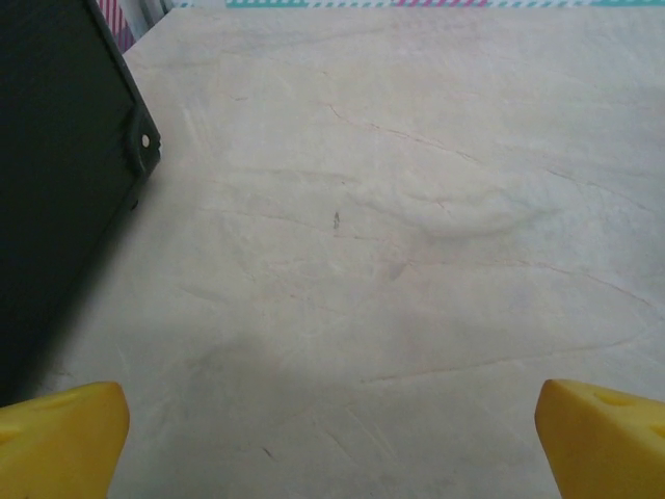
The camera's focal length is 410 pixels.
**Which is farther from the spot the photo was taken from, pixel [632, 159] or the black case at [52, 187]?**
pixel [632, 159]

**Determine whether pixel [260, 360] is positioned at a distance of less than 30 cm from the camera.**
yes

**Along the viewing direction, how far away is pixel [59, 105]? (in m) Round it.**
0.16 m

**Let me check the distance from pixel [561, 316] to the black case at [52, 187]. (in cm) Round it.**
20 cm

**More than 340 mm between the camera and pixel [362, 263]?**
no

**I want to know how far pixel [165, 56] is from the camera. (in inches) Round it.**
13 in

